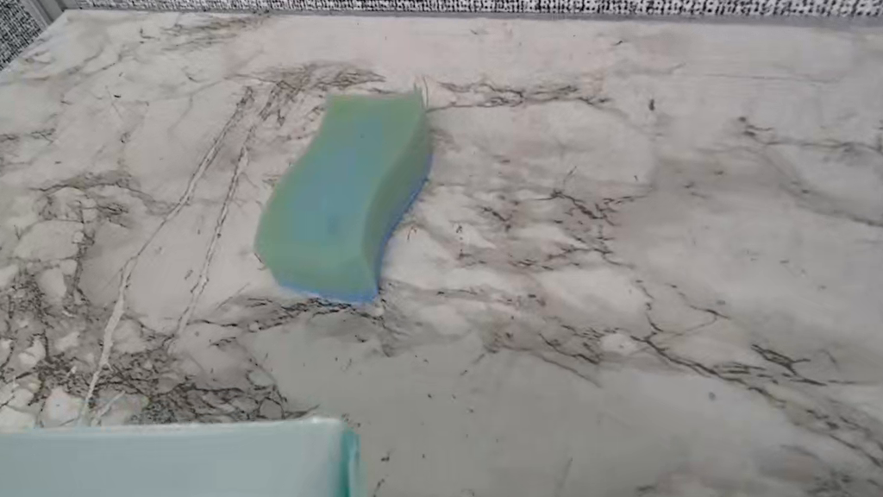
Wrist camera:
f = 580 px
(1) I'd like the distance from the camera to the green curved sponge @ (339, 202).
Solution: approx. 27.9 centimeters
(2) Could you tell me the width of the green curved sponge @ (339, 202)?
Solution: approx. 6.2 centimeters
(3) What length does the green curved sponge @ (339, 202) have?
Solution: approx. 11.0 centimeters
